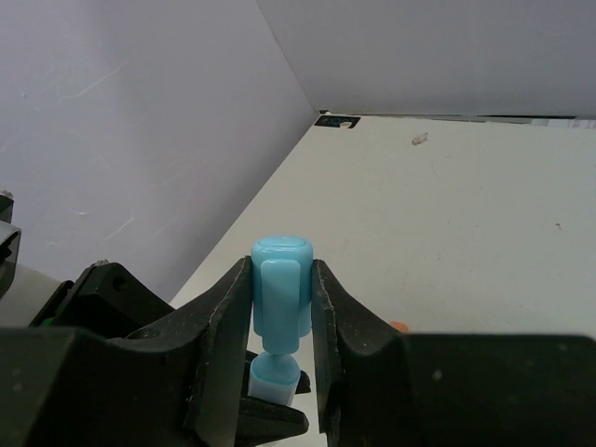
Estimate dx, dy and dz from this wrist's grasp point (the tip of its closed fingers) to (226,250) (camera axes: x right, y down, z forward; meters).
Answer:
(-0.127, 0.023, 0.532)

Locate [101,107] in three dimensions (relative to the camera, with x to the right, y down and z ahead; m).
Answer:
(-0.299, -0.185, 0.550)

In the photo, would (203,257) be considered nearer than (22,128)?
No

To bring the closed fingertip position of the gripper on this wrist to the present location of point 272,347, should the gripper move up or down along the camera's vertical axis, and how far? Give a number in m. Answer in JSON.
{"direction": "down", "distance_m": 0.032}

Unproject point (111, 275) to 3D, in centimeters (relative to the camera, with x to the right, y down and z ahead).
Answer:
(-8.8, 2.2, 17.1)

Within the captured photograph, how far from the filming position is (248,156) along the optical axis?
762 mm

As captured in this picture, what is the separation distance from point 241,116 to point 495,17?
45.4cm

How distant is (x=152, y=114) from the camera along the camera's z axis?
604 mm

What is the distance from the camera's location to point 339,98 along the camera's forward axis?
777 millimetres

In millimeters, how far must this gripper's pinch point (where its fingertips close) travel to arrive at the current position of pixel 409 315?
343

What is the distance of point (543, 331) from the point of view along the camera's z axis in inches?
14.67

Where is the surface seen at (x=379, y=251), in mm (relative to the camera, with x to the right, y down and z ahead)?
(116, 33, 525)

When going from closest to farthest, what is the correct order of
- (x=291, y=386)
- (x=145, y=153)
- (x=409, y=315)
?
1. (x=291, y=386)
2. (x=409, y=315)
3. (x=145, y=153)

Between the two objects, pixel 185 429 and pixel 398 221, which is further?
pixel 398 221

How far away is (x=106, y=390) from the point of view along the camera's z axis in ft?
0.130

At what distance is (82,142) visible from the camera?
1.782 ft

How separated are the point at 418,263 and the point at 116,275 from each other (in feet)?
1.310

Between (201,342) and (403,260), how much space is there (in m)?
0.458

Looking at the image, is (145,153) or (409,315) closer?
(409,315)

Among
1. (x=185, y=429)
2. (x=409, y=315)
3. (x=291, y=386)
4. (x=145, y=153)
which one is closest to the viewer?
(x=185, y=429)

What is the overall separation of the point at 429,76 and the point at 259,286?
60.5 cm

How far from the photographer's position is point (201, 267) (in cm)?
68.2

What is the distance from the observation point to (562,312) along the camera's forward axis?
0.375 metres

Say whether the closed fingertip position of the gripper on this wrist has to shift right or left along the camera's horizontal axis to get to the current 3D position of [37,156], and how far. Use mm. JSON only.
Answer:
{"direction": "left", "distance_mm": 362}

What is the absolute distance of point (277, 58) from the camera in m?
0.752

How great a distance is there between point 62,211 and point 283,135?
0.458m

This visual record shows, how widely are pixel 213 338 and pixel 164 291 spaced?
0.676 meters
